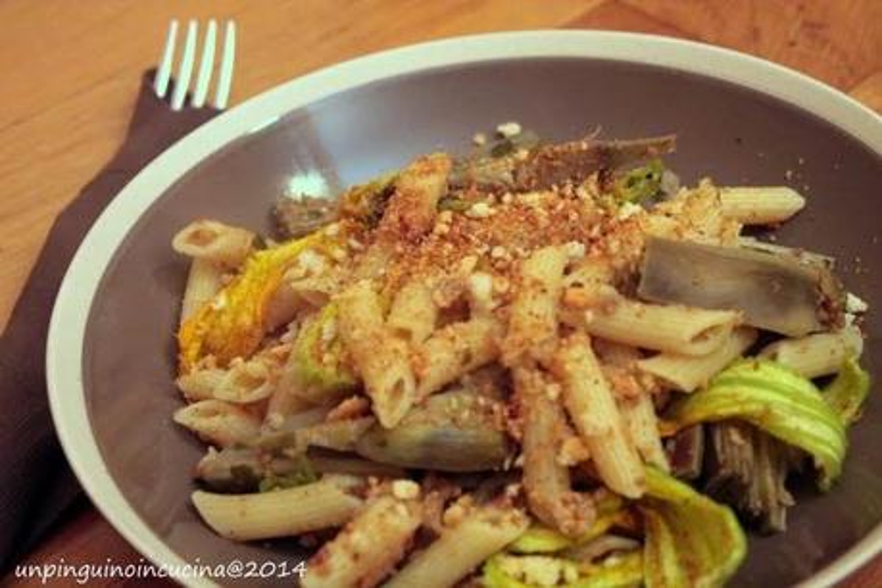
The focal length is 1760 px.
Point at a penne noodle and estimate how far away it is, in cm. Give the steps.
Pixel: (648, 321)
Edge pixels: (562, 314), (729, 335)
Span in the image = √((729 − 562)² + (335 − 314)²) = 168 px
Real span ≈ 4.5 cm
Depth = focal length × real span ÷ span in the image = 1760 × 4.5 ÷ 168 = 47.1 cm
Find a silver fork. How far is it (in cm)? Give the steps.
Pixel: (204, 66)
Edge pixels: (171, 108), (227, 22)
Span in the image = √((227 − 171)² + (108 − 22)²) = 103 px
Real span ≈ 3.7 cm
Depth = focal length × real span ÷ span in the image = 1760 × 3.7 ÷ 103 = 63.2 cm
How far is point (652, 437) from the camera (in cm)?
45.9
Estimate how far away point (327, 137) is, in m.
0.582
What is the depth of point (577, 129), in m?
0.579
